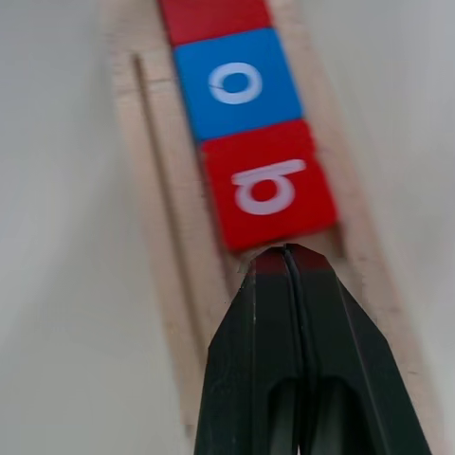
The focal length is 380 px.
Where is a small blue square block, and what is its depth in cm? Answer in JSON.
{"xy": [236, 80], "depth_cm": 10.2}
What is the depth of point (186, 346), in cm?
9.2
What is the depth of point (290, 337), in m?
0.062
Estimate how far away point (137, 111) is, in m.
0.108
